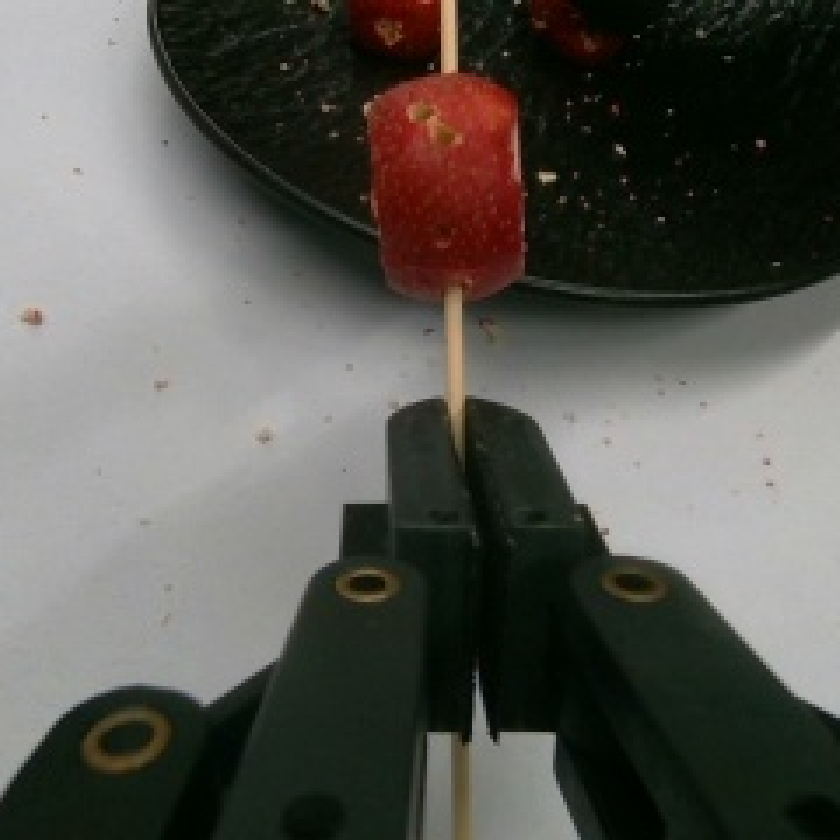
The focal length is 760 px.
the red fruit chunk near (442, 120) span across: 18 mm
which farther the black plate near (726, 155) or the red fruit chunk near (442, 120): the black plate
